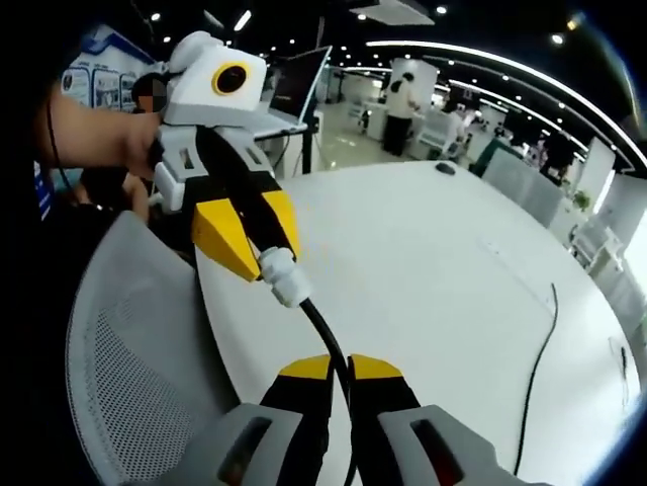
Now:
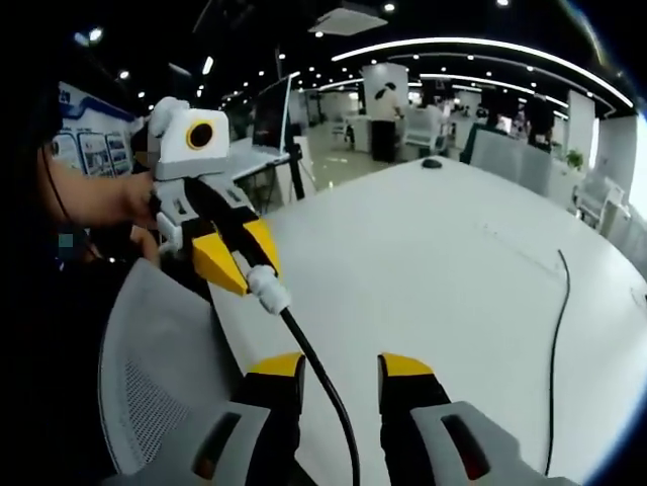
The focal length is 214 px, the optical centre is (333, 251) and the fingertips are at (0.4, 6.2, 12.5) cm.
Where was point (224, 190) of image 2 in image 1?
[243, 149]
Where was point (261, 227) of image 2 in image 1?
[283, 200]
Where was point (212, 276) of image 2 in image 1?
[215, 252]
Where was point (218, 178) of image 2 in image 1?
[238, 133]
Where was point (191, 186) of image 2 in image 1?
[204, 137]
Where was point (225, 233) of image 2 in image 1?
[239, 201]
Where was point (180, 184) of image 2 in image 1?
[191, 133]
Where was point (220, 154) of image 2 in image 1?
[247, 106]
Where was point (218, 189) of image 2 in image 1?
[236, 146]
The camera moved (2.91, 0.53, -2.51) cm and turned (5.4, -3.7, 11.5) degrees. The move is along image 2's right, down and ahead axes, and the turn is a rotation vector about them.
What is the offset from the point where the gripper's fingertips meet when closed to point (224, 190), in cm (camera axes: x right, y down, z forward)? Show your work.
In image 1: (243, 149)
Lens distortion: noticeable, but triangulation still works here
Without the rotation = (243, 149) rotated by (-5.4, 3.7, -11.5) degrees = (246, 192)
Disparity in x = 246 - 224 = 22 px
Pixels from centre = 246 - 333 = -87 px
Depth = (focal length · move right - pixels from centre · move ahead) / disparity = (214 · 2.91 - (-87) · (-2.51)) / 22 = (622.74 - 218.37) / 22 = 404.37 / 22 = 18.4 cm
Right of the camera ≈ -10.5 cm
Down from the camera ≈ -5.9 cm
From the fingertips = (right, down, depth) - fingertips = (-10.5, -5.9, 18.4) - (0.4, 6.2, 12.5) = (-10.9, -12.1, 5.9) cm
Between the fingers? no
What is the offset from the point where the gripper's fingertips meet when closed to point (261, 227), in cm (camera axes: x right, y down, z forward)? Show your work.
In image 1: (283, 200)
Lens distortion: small
Without the rotation = (283, 200) rotated by (-5.4, 3.7, -11.5) degrees = (291, 231)
Disparity in x = 291 - 261 = 30 px
Pixels from centre = 291 - 333 = -42 px
Depth = (focal length · move right - pixels from centre · move ahead) / disparity = (214 · 2.91 - (-42) · (-2.51)) / 30 = (622.74 - 105.42) / 30 = 517.32 / 30 = 17.2 cm
Right of the camera ≈ -6.0 cm
Down from the camera ≈ -2.1 cm
From the fingertips = (right, down, depth) - fingertips = (-6.0, -2.1, 17.2) - (0.4, 6.2, 12.5) = (-6.4, -8.3, 4.7) cm
Between the fingers? no
